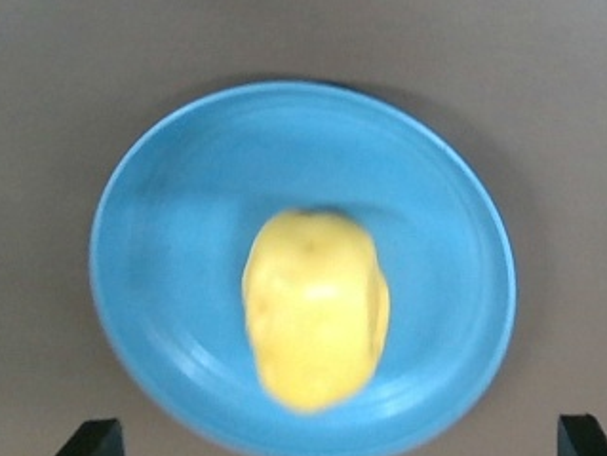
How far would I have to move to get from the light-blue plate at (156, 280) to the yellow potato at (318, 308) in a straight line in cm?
About 10.2 cm
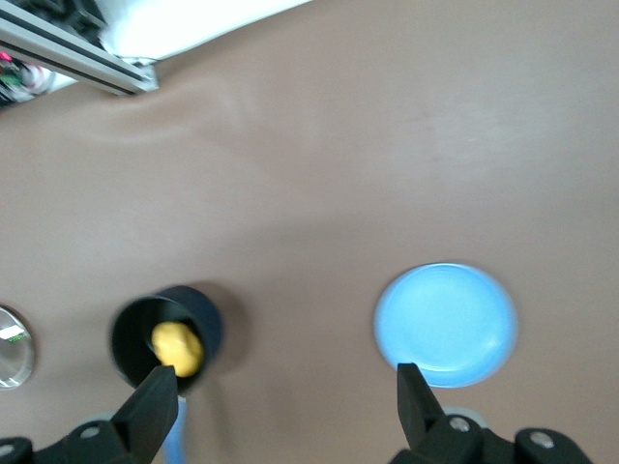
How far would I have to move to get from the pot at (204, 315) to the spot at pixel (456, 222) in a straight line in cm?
About 42.1 cm
